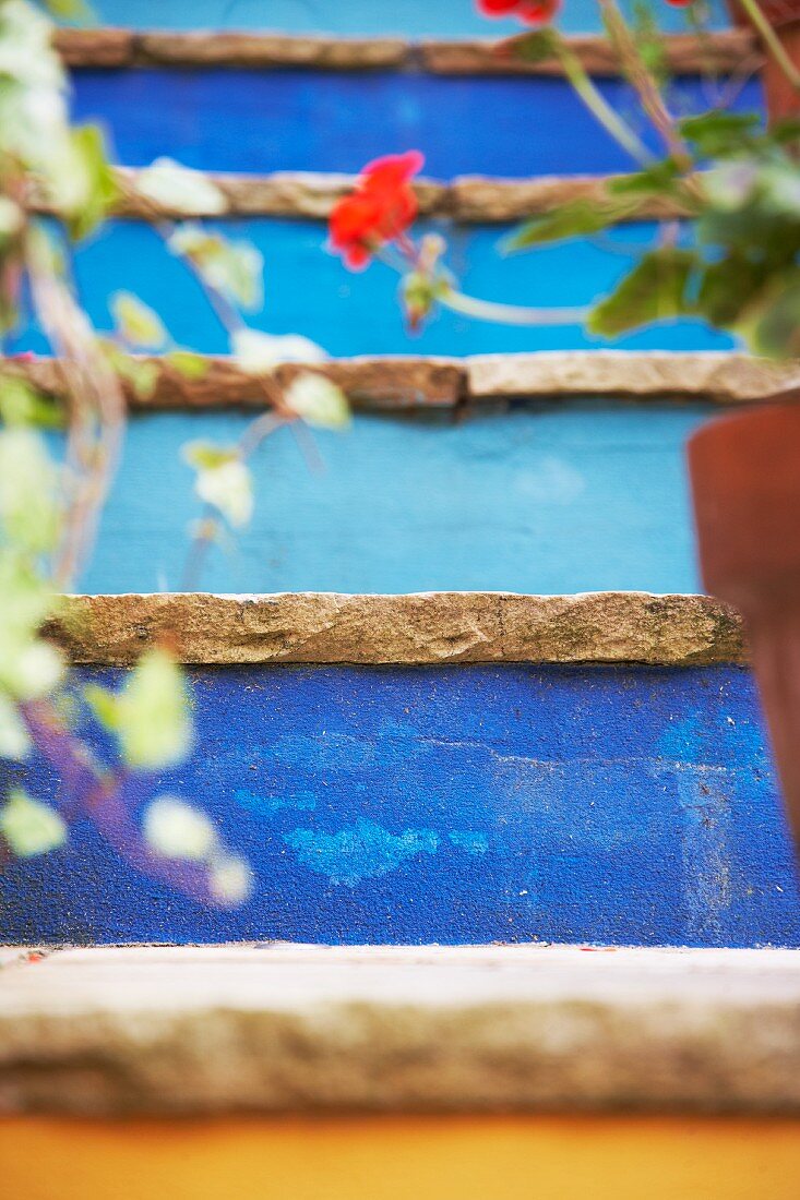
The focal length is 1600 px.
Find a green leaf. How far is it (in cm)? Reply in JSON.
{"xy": [571, 223], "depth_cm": 76.6}
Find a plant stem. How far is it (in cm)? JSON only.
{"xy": [509, 311], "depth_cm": 86.0}
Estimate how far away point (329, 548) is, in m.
1.154
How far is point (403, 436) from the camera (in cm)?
116.8
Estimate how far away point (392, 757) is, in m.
0.943
